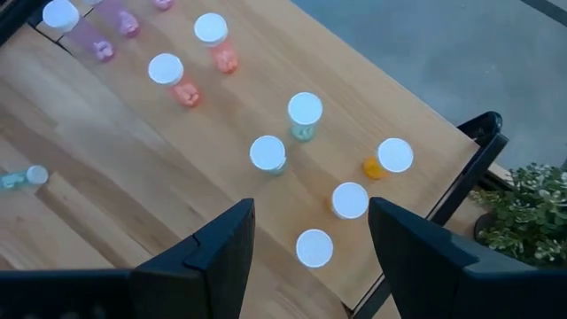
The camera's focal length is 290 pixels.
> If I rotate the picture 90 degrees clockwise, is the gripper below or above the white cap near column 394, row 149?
Above
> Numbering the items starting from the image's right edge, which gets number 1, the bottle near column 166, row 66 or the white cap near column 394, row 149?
The white cap
